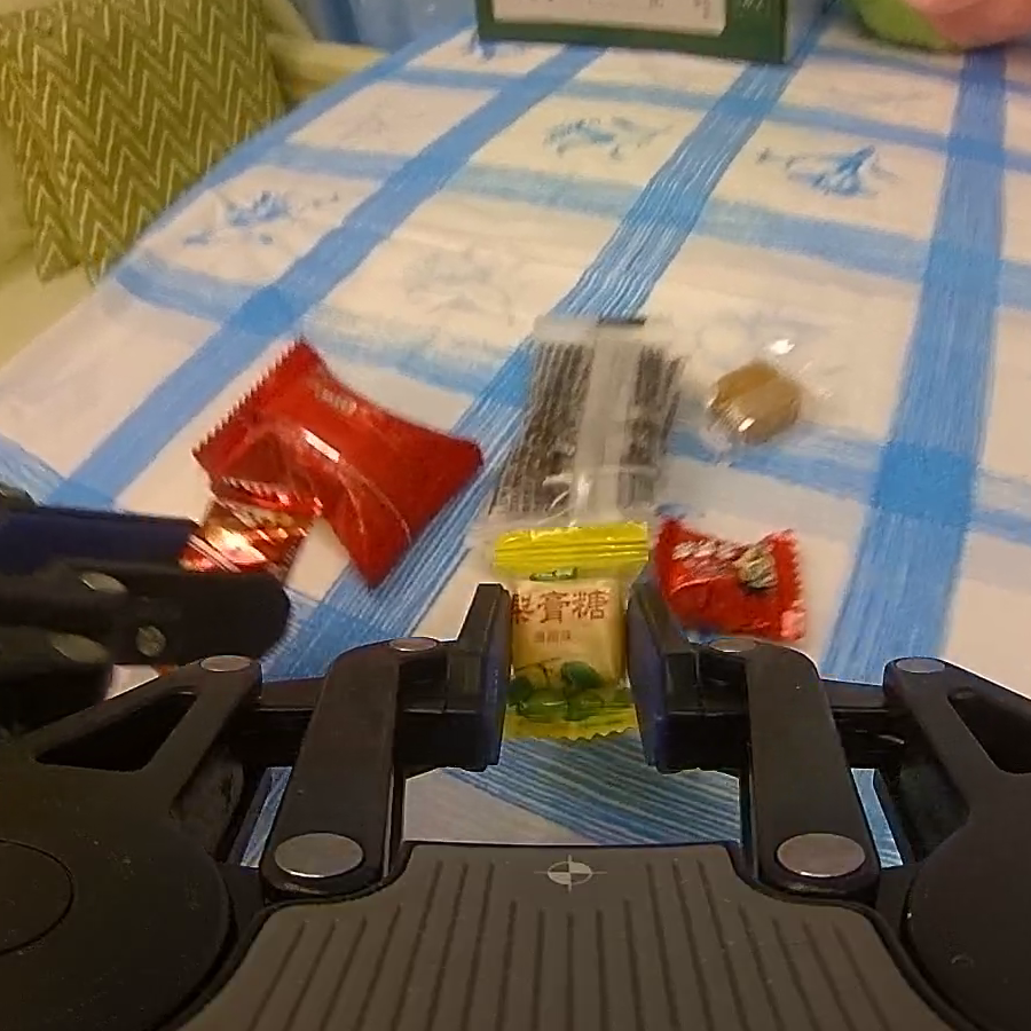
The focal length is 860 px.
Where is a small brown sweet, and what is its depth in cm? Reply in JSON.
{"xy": [754, 401], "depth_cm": 24.3}
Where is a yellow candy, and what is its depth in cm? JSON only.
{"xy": [567, 627], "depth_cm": 13.5}
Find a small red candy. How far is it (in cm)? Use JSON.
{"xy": [731, 576], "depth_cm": 19.2}
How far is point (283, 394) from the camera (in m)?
0.233
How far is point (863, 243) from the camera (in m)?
0.315
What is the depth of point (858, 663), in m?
0.188
